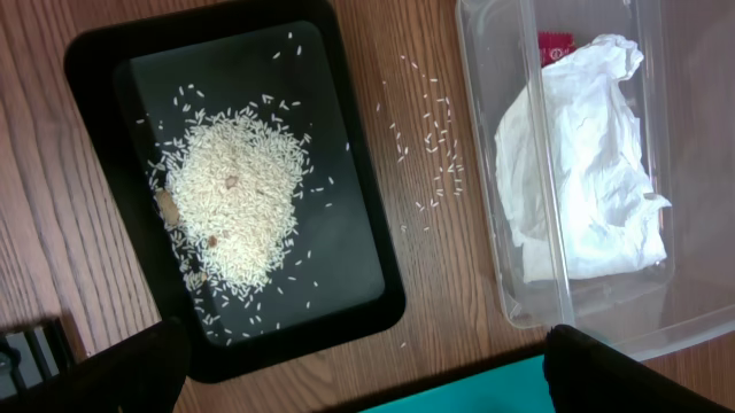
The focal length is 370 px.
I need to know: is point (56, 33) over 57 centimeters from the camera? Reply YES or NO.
NO

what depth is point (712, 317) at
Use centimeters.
28.6 centimeters

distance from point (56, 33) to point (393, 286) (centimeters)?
33.4 centimeters

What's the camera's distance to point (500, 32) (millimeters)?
323 millimeters

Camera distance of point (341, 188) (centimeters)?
32.5 centimeters

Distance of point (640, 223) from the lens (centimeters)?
34.2 centimeters

